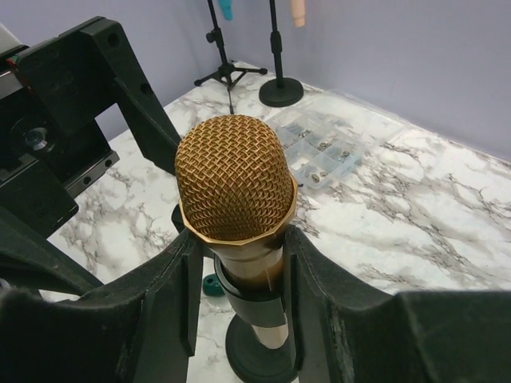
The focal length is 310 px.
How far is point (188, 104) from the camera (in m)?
0.806
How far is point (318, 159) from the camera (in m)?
0.570
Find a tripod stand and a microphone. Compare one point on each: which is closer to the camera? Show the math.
Tripod stand: at (226, 69), depth ~ 76.1 cm
Microphone: at (236, 183), depth ~ 10.7 cm
Depths: 10.7 < 76.1
Closer: microphone
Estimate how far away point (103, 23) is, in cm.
18.1
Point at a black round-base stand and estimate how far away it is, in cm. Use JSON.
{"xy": [256, 363], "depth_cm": 39.0}
